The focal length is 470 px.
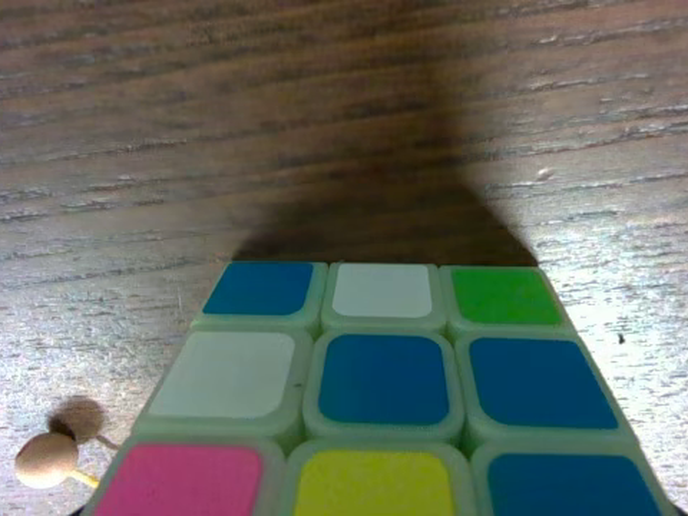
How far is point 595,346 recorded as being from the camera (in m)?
0.088

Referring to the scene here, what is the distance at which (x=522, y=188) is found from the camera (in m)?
0.074

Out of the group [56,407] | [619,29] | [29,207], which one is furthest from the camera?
[56,407]

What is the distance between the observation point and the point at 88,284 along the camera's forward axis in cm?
9.0

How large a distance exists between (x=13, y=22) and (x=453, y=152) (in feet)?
0.216

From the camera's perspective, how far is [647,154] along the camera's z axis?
0.227 feet

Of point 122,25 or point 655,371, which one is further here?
point 655,371

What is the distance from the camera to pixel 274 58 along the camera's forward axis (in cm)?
6.7

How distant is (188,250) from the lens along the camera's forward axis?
0.084 metres

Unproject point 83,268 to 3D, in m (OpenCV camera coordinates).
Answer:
(-0.048, 0.002, 0.088)

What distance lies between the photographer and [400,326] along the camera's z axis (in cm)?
6.6

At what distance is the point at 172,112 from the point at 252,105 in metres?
0.013

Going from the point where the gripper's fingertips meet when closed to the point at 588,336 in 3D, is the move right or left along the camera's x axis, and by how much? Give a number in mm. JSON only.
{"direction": "right", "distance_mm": 43}

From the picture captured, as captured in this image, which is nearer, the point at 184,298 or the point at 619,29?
the point at 619,29

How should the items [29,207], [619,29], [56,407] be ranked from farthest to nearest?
[56,407], [29,207], [619,29]

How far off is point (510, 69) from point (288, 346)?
50mm

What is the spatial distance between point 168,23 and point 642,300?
9.1 cm

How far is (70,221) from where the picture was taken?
83 millimetres

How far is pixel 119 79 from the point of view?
0.070m

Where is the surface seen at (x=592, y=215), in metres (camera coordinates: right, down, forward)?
(0.041, -0.007, 0.075)

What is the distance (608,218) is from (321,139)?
49mm

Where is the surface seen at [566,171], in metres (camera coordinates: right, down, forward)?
(0.035, -0.014, 0.072)

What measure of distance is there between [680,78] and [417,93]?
3.8 cm

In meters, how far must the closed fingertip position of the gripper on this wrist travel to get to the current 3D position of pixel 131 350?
0.050

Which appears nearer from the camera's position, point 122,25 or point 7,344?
point 122,25

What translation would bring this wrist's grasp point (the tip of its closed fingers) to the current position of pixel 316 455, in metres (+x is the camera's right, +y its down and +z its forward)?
(-0.007, -0.013, -0.044)

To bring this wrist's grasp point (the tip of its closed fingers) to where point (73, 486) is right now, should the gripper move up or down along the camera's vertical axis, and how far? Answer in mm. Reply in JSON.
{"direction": "down", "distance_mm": 25}
